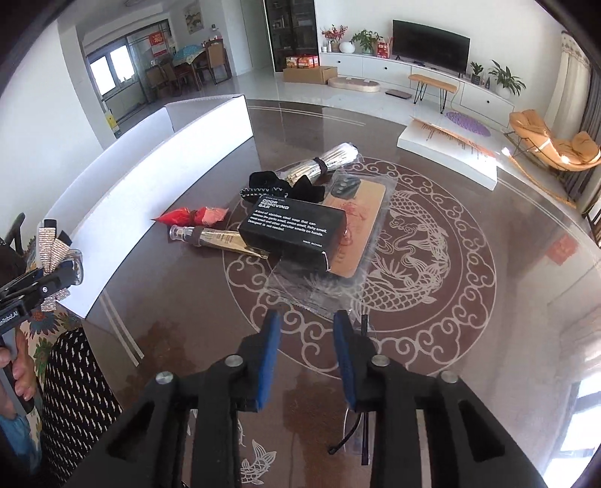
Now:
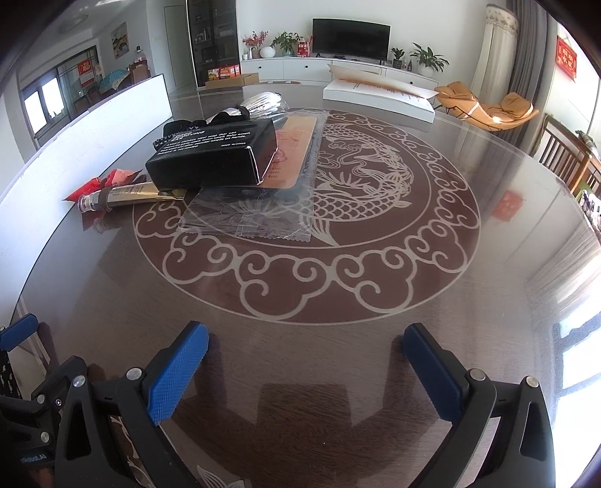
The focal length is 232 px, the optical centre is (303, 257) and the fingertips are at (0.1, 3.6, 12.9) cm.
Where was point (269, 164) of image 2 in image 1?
[338, 248]
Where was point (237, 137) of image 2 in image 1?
[315, 234]
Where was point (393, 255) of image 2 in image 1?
[404, 344]
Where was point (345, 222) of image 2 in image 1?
[380, 311]
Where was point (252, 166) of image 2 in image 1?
[325, 263]
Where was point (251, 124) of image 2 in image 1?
[327, 212]
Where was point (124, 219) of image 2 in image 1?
[214, 259]
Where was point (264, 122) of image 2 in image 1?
[338, 212]
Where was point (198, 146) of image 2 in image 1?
[284, 231]
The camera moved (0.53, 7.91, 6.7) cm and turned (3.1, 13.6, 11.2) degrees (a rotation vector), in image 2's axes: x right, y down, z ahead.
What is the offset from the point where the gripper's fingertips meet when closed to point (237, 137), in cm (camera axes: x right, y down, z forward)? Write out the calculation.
In image 1: (315, 234)
Lens distortion: too large to triangulate
Estimated depth ≈ 14.5 cm
Right of the camera ≈ -4.8 cm
Down from the camera ≈ -8.6 cm
Offset = (right, down, depth) - fingertips = (-4.8, -8.6, 14.5) - (0.1, 3.6, 12.9) = (-4.9, -12.2, 1.6) cm
Would the fingertips close on that exact spot? no
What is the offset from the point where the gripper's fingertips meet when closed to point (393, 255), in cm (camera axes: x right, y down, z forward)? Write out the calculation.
In image 1: (404, 344)
Lens distortion: too large to triangulate
Estimated depth ≈ 14.3 cm
Right of the camera ≈ 5.8 cm
Down from the camera ≈ -0.2 cm
Offset = (right, down, depth) - fingertips = (5.8, -0.2, 14.3) - (0.1, 3.6, 12.9) = (5.7, -3.8, 1.4) cm
Would the fingertips close on that exact spot? no
